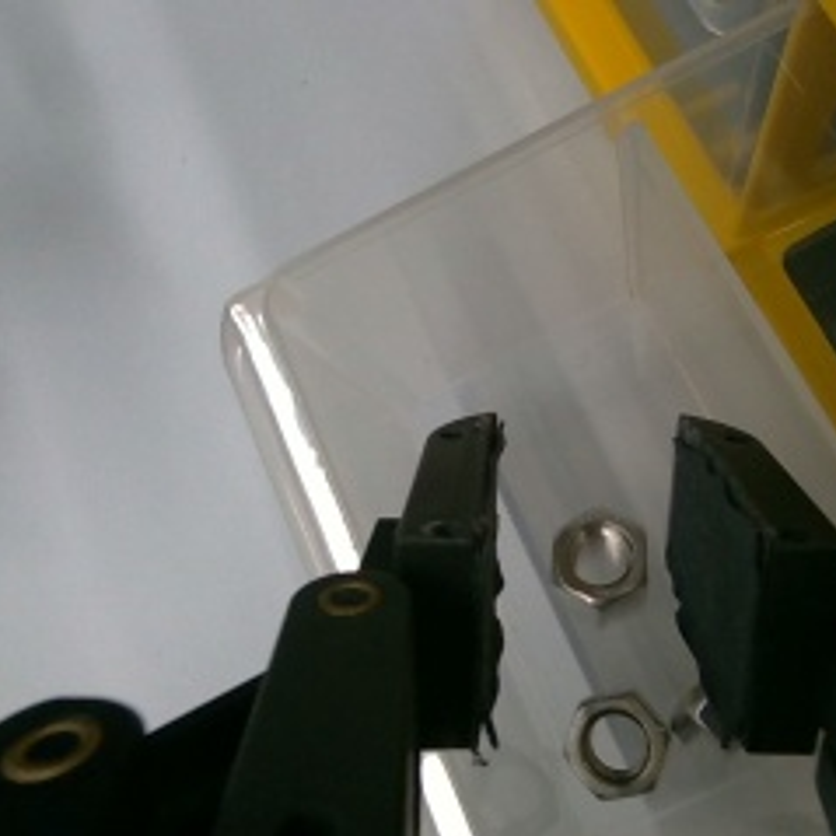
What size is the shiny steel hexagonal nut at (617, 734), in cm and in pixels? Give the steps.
Actual span ≈ 2.3 cm
Edges: (617, 697), (617, 795)
Span in the image = 795 - 697 = 98 px
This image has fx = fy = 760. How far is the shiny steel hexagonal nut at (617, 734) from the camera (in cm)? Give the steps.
Distance = focal length · actual span / span in the image = 760 · 2.3 / 98 = 17.8 cm
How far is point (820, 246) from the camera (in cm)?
19.8
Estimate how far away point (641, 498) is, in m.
0.209
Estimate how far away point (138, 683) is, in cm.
21.6
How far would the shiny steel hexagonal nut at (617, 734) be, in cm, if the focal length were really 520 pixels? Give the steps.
Distance = focal length · actual span / span in the image = 520 · 2.3 / 98 = 12.2 cm
